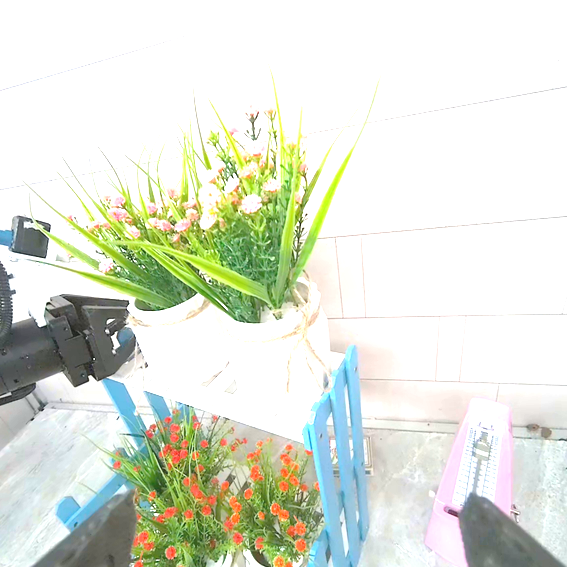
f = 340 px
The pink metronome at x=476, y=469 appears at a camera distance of 37 centimeters.
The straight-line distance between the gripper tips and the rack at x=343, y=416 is 23 centimeters.
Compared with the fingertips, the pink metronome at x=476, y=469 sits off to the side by 19 centimeters to the right.
